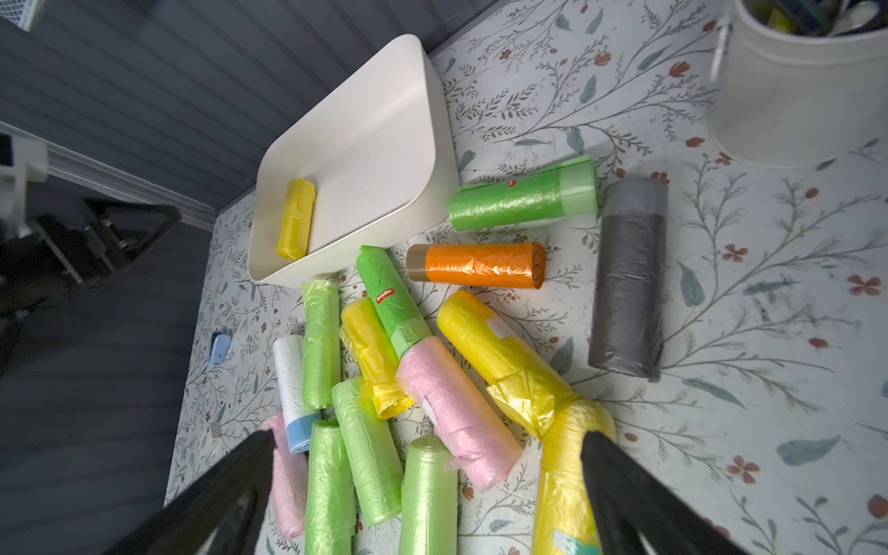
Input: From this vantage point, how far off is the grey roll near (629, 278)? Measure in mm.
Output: It's roughly 238 millimeters from the lens.
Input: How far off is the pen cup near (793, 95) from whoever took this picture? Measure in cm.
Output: It's roughly 18.4 centimeters from the lens.
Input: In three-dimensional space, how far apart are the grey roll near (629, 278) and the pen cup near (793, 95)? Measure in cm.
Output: About 13.1 centimeters.
